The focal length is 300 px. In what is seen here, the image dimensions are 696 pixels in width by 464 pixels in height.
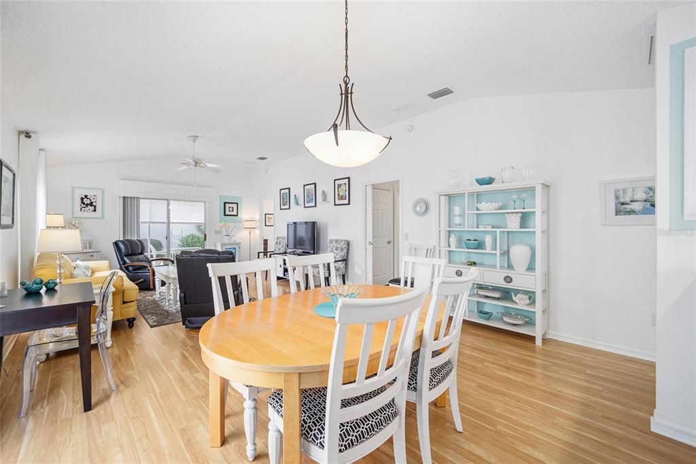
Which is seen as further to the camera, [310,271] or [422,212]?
[422,212]

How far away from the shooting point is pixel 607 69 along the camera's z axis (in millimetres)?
2543

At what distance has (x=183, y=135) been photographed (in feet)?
16.2

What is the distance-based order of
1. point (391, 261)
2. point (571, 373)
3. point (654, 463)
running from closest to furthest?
point (654, 463) → point (571, 373) → point (391, 261)

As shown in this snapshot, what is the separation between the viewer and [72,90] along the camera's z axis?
2.57 metres

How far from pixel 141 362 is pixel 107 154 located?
466 centimetres

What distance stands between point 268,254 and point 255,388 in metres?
6.44

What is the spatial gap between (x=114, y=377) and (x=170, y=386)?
52 centimetres

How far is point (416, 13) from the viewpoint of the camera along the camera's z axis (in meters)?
2.15

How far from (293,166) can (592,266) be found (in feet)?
18.5

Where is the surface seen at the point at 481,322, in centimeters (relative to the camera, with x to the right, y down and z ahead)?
(158, 107, 353)

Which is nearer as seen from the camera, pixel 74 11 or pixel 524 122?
pixel 74 11

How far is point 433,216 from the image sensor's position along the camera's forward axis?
13.9 feet

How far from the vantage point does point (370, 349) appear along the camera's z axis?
1118 millimetres

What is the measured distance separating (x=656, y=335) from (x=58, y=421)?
12.2 ft

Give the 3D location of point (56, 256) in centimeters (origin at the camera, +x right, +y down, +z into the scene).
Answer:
(-351, 30, 360)

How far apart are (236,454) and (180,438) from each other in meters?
0.39

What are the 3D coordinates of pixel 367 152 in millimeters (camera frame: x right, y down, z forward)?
(125, -513, 1936)

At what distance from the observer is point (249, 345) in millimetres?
1307

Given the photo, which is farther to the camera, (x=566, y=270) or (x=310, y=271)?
(x=566, y=270)

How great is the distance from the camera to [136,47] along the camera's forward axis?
6.82ft

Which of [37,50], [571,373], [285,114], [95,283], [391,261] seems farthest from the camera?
[391,261]

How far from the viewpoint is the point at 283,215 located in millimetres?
7277
